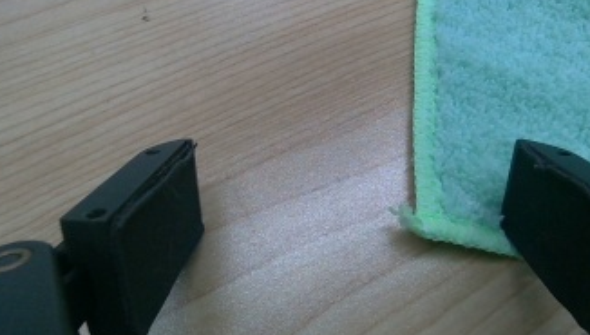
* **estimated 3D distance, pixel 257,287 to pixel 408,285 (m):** 0.037
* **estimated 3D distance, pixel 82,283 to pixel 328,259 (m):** 0.055
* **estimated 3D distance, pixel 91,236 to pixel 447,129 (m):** 0.093
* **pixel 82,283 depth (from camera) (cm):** 6.4
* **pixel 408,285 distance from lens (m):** 0.095
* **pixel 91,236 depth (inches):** 2.4
